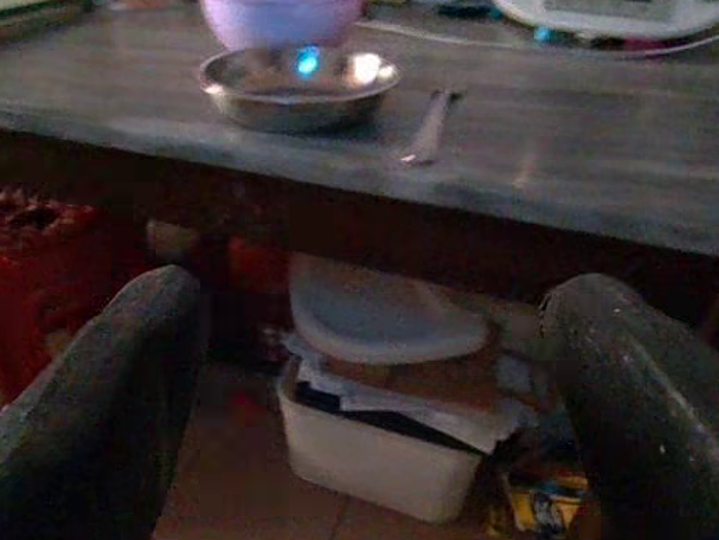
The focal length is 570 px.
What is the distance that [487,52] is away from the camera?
0.591 metres

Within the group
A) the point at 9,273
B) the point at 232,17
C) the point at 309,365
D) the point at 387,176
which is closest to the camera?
the point at 387,176

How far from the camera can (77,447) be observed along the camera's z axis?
5.9 cm

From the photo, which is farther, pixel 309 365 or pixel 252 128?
pixel 309 365

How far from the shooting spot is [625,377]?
75 mm

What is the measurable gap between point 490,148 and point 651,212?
0.104m

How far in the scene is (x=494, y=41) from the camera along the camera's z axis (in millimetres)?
631

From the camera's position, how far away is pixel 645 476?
0.234ft

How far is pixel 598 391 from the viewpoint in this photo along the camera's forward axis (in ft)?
0.270

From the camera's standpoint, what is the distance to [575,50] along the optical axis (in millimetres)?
609

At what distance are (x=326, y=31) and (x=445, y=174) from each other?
210 mm

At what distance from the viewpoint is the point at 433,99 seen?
0.438 meters

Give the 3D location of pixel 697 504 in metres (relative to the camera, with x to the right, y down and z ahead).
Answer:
(0.037, 0.026, 0.063)

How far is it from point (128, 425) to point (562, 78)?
20.97 inches

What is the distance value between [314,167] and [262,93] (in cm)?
12.3

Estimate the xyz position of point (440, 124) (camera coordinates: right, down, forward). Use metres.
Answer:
(0.056, -0.101, 0.391)

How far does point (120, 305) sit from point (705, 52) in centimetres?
72.4

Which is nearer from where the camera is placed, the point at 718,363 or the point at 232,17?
the point at 718,363

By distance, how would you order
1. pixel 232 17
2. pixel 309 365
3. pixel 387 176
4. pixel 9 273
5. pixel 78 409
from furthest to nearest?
pixel 309 365 → pixel 9 273 → pixel 232 17 → pixel 387 176 → pixel 78 409

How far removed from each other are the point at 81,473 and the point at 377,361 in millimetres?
747

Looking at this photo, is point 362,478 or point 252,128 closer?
point 252,128

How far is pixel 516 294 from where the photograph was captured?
35.7 centimetres

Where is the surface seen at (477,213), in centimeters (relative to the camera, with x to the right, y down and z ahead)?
(6.8, -3.3, 32.6)
